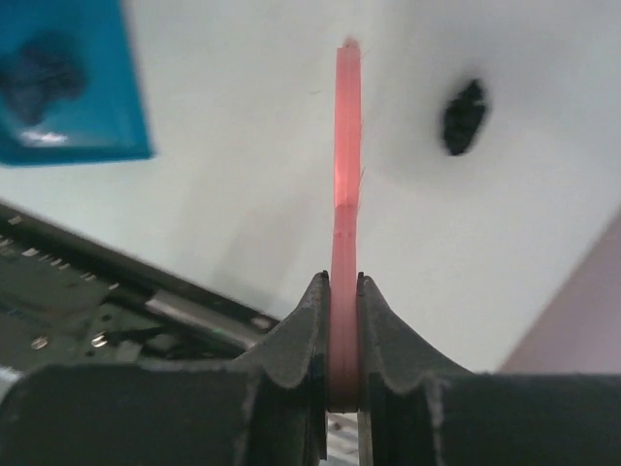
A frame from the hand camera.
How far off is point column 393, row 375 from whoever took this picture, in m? The camera is separated from point column 393, row 375 by 0.067 m.
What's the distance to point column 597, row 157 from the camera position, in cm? Point column 597, row 157 is at a depth of 33.6 cm.
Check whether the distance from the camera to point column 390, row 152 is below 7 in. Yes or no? No.
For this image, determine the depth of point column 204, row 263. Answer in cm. Point column 204, row 263 lies at roughly 36.6 cm from the camera.
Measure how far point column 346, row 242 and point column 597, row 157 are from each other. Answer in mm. Measured point to point, point column 346, row 242 and point column 597, row 157 are 311 mm apart.
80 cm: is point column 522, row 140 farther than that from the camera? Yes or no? No.
